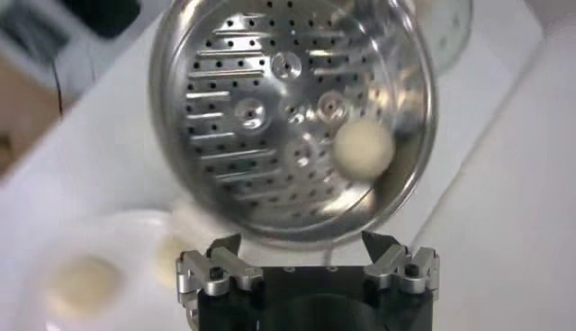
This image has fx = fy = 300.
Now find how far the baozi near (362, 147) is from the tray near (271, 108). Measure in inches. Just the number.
4.6
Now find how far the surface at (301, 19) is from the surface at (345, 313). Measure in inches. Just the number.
13.2
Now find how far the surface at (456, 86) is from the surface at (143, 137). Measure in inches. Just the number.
23.4
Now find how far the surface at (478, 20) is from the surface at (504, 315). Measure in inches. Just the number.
24.2
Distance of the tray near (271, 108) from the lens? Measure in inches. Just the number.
13.9
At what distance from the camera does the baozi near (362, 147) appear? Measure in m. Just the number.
0.346
